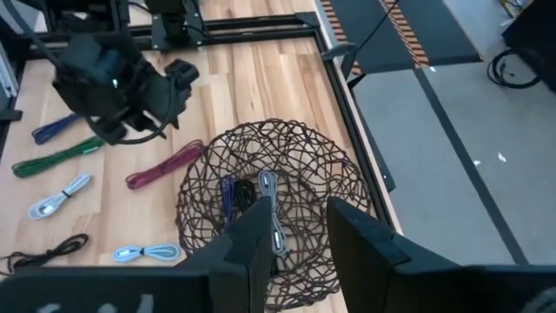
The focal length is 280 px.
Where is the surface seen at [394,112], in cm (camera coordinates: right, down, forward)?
(75.7, -28.9, 178.9)

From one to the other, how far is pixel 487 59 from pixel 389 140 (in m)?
1.15

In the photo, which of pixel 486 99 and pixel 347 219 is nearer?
pixel 347 219

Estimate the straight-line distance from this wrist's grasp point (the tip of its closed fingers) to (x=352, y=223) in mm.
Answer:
29

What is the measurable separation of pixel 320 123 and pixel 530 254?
5.100 ft

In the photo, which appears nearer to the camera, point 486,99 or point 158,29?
point 158,29

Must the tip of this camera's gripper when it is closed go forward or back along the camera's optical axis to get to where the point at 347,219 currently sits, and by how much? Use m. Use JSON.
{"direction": "back", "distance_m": 0.024}

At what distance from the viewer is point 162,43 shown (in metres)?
0.71

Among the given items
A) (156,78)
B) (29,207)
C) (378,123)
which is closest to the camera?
(156,78)

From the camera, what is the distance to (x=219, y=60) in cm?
72.7

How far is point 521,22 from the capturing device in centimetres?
196.3

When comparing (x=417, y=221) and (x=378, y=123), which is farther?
(x=378, y=123)

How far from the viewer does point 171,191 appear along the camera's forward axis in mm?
564

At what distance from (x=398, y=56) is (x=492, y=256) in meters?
1.38

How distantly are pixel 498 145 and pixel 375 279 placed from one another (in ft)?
7.05

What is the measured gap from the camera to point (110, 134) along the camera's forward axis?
400 millimetres

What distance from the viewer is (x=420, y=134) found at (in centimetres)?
172.8

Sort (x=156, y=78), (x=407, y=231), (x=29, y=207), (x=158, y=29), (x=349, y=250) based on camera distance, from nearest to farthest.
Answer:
(x=349, y=250) → (x=156, y=78) → (x=29, y=207) → (x=158, y=29) → (x=407, y=231)

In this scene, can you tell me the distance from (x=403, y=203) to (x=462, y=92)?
0.98 m

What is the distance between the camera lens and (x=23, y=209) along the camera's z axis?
52.8 cm

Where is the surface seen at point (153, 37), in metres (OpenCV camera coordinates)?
(-0.302, -0.300, 0.706)

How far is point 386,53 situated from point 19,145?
209.0 cm

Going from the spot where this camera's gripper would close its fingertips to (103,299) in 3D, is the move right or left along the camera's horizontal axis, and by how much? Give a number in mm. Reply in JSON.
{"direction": "left", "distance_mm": 33}

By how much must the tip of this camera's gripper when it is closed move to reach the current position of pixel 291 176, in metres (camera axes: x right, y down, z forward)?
(0.024, 0.020, 0.482)

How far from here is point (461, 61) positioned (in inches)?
80.55

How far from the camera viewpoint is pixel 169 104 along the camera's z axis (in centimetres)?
39.3

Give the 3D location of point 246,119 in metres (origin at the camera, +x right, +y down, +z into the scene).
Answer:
(-0.065, -0.089, 0.651)
